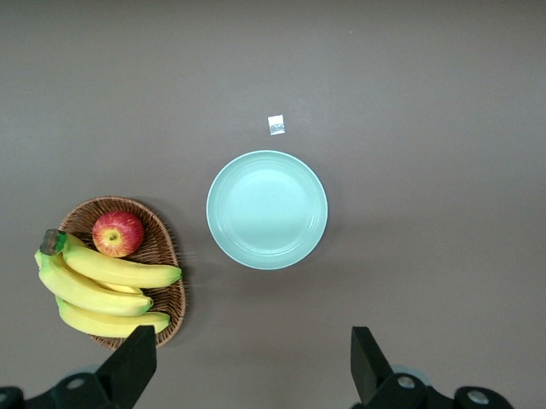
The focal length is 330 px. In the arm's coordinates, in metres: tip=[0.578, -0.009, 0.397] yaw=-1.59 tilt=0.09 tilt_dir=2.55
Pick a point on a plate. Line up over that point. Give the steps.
Plate: at (266, 200)
Where the gripper would land: (281, 206)
Error right in the picture ≈ -0.024 m
Error up in the picture ≈ 0.011 m
Picture right, in the arm's axes = (cos(yaw), sin(yaw)) = (cos(-1.59), sin(-1.59)) = (-0.019, -1.000)
Picture up, in the arm's axes = (-sin(yaw), cos(yaw)) = (1.000, -0.019)
Move = error right · picture right + error up · picture up = -0.024 · (-0.019, -1.000) + 0.011 · (1.000, -0.019) = (0.011, 0.024) m
Goal = tip + move = (0.578, -0.009) + (0.011, 0.024) = (0.589, 0.015) m
Length of the move = √(0.011² + 0.024²) = 0.026 m
Lined up before moving (within 0.02 m)? 0.026 ≥ 0.02, so no
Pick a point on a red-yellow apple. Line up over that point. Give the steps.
Red-yellow apple: at (118, 230)
Where the gripper would land: (281, 206)
Error right in the picture ≈ -0.252 m
Error up in the picture ≈ -0.024 m
Picture right, in the arm's axes = (cos(yaw), sin(yaw)) = (cos(-1.59), sin(-1.59)) = (-0.019, -1.000)
Picture up, in the arm's axes = (-sin(yaw), cos(yaw)) = (1.000, -0.019)
Move = error right · picture right + error up · picture up = -0.252 · (-0.019, -1.000) + (-0.024) · (1.000, -0.019) = (-0.019, 0.252) m
Goal = tip + move = (0.578, -0.009) + (-0.019, 0.252) = (0.559, 0.243) m
Length of the move = √((-0.019)² + 0.252²) = 0.253 m
Lined up before moving (within 0.02 m)? 0.253 ≥ 0.02, so no
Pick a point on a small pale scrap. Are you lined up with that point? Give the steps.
Small pale scrap: at (275, 121)
Where the gripper would land: (281, 206)
Error right in the picture ≈ -0.006 m
Error up in the picture ≈ 0.141 m
Picture right, in the arm's axes = (cos(yaw), sin(yaw)) = (cos(-1.59), sin(-1.59)) = (-0.019, -1.000)
Picture up, in the arm's axes = (-sin(yaw), cos(yaw)) = (1.000, -0.019)
Move = error right · picture right + error up · picture up = -0.006 · (-0.019, -1.000) + 0.141 · (1.000, -0.019) = (0.141, 0.003) m
Goal = tip + move = (0.578, -0.009) + (0.141, 0.003) = (0.719, -0.006) m
Length of the move = √(0.141² + 0.003²) = 0.141 m
Lined up (within 0.02 m)? 0.141 ≥ 0.02, so no
